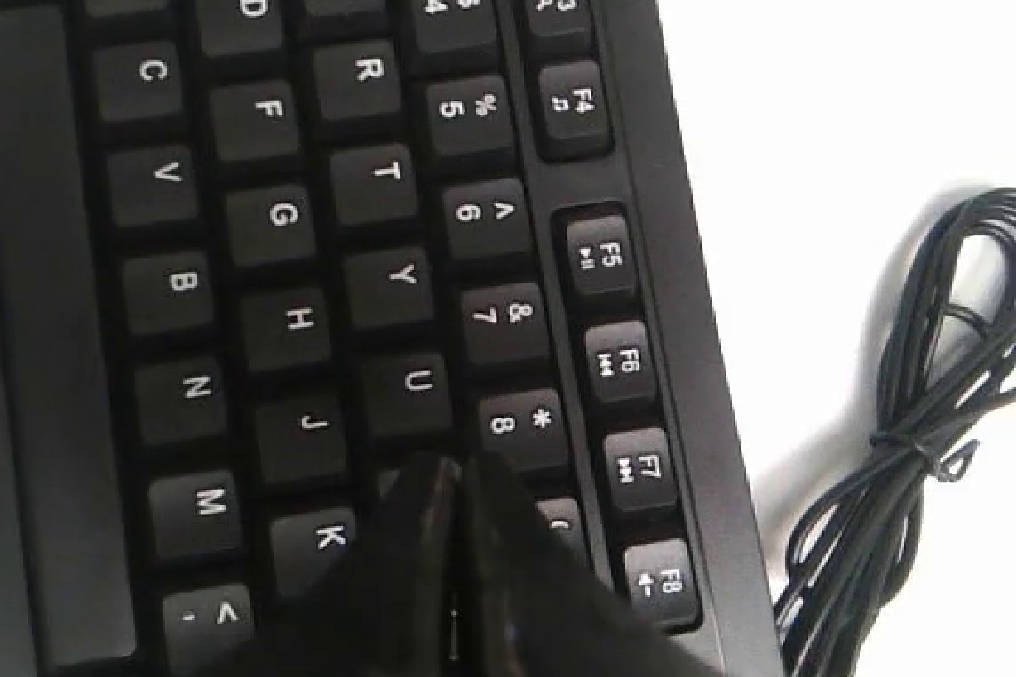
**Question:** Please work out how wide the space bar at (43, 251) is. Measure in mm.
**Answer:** 16mm

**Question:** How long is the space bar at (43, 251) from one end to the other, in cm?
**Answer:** 11.2cm

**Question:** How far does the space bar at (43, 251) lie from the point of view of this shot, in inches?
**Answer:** 5.9in

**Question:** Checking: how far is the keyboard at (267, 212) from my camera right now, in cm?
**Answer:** 15.3cm

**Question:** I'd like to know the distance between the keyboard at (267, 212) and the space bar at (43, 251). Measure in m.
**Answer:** 0.038m

